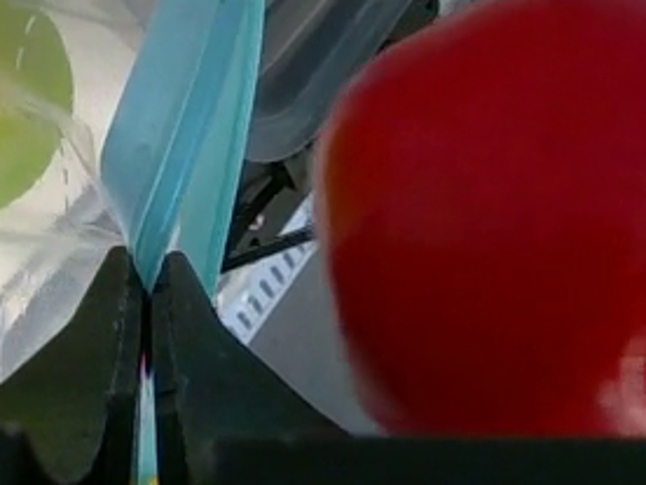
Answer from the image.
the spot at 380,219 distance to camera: 12.2 centimetres
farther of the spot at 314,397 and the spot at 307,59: the spot at 314,397
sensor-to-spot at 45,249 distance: 38.4 centimetres
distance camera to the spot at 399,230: 12.0 centimetres
